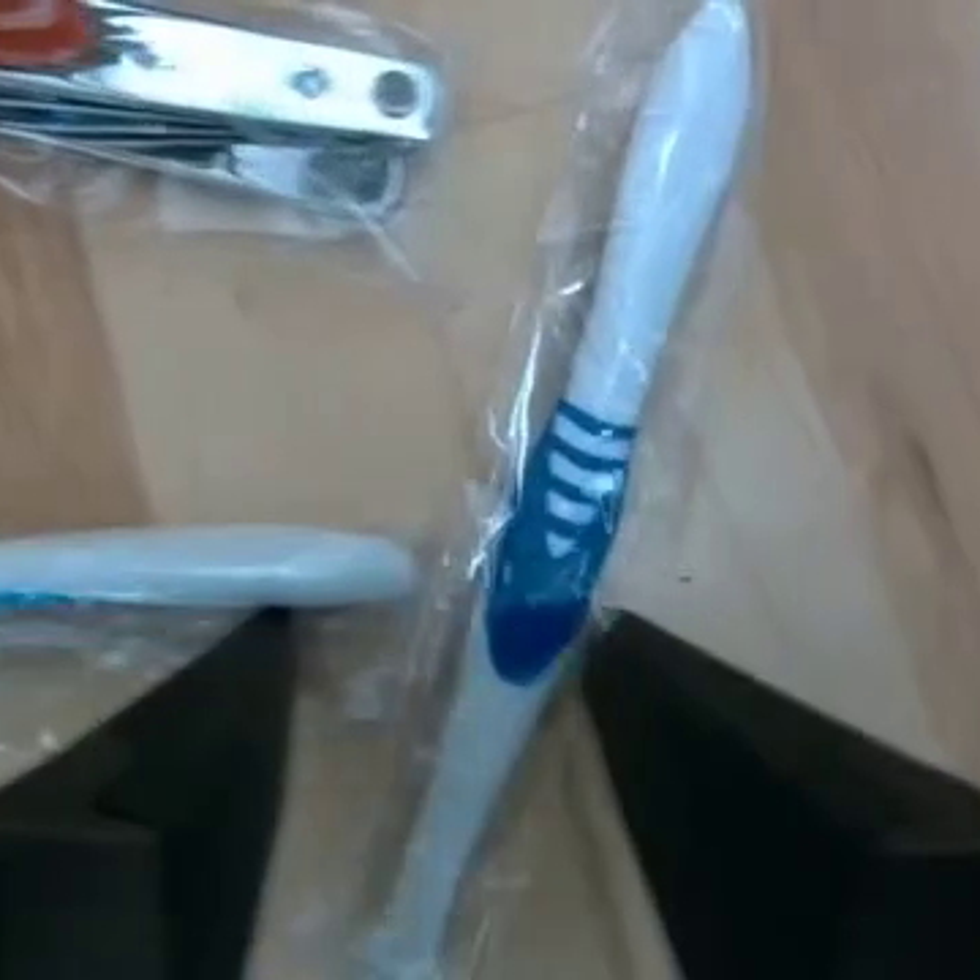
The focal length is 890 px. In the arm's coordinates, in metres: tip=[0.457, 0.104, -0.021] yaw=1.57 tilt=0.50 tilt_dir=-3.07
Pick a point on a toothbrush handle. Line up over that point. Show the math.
Toothbrush handle: pixel (504, 641)
Going straight down, the gripper lands at: (447, 642)
Offset right in the image ≈ 0.005 m
Offset up in the image ≈ 0.000 m
Image right, in the arm's axes = (cos(yaw), sin(yaw)) = (cos(1.57), sin(1.57)) = (0.001, 1.000)
Image up, in the arm's axes = (-sin(yaw), cos(yaw)) = (-1.000, 0.001)
Move = offset right × image right + offset up × image up = 0.005 × (0.001, 1.000) + 0.000 × (-1.000, 0.001) = (0.000, 0.005) m
New position = tip + move = (0.457, 0.104) + (0.000, 0.005) = (0.457, 0.109) m
Distance to move = √(0.000² + 0.005²) = 0.005 m
Lined up already (within 0.02 m)? 0.005 < 0.02, so yes
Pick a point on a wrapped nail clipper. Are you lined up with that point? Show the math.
Wrapped nail clipper: pixel (172, 99)
Going straight down, the gripper lands at: (447, 642)
Offset right in the image ≈ -0.030 m
Offset up in the image ≈ 0.058 m
Image right, in the arm's axes = (cos(yaw), sin(yaw)) = (cos(1.57), sin(1.57)) = (0.001, 1.000)
Image up, in the arm's axes = (-sin(yaw), cos(yaw)) = (-1.000, 0.001)
Move = offset right × image right + offset up × image up = -0.030 × (0.001, 1.000) + 0.058 × (-1.000, 0.001) = (-0.058, -0.030) m
New position = tip + move = (0.457, 0.104) + (-0.058, -0.030) = (0.399, 0.074) m
Distance to move = √((-0.058)² + (-0.030)²) = 0.065 m
Lined up (within 0.02 m)? 0.065 ≥ 0.02, so no
